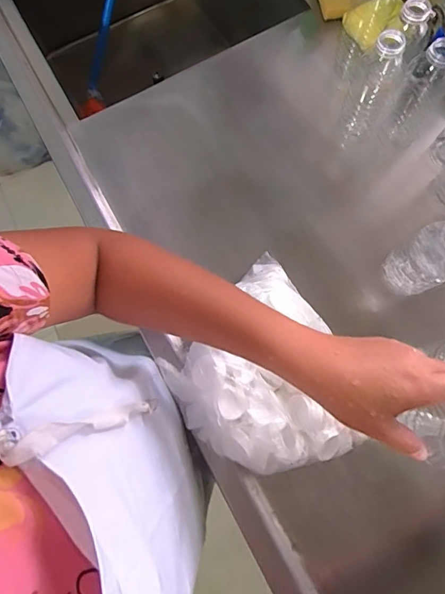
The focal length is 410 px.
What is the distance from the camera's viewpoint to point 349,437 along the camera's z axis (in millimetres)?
463

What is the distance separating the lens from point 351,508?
519mm

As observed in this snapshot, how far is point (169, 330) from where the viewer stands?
383 mm

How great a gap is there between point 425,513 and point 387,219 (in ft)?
1.23

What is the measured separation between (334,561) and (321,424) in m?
0.21

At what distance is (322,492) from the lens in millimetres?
515

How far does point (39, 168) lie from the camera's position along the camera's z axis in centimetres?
155.9

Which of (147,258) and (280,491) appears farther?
(280,491)

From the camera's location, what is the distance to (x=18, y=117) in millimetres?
1278

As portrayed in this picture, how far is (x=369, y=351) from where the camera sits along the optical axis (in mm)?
343

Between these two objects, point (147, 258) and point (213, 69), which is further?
point (213, 69)

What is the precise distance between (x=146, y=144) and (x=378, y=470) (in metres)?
0.52

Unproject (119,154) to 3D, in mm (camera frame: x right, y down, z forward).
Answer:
(-155, -223, 601)

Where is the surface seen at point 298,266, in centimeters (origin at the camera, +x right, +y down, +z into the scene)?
(10.6, -5.1, 56.8)

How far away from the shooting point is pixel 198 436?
0.49 metres

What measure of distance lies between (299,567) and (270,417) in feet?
0.54

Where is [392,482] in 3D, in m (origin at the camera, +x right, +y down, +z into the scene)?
(0.186, 0.188, 0.500)

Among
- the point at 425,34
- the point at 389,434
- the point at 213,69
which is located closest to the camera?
the point at 389,434

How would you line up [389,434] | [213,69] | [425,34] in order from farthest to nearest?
[213,69] > [425,34] > [389,434]

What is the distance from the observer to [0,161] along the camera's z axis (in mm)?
1479

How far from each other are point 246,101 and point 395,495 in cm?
53.0

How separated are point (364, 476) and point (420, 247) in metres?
0.26
